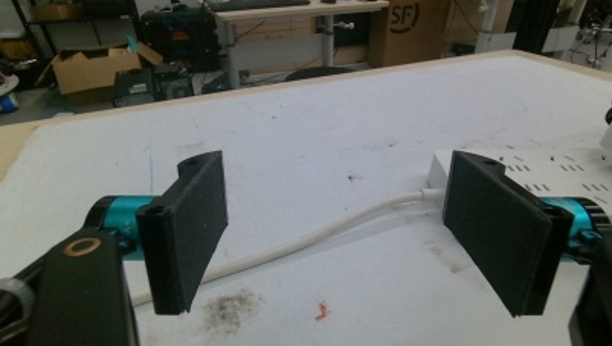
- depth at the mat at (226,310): 7.7in
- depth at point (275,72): 94.1in
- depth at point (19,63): 93.5in
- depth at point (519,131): 14.6in
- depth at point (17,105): 85.9in
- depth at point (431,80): 20.5in
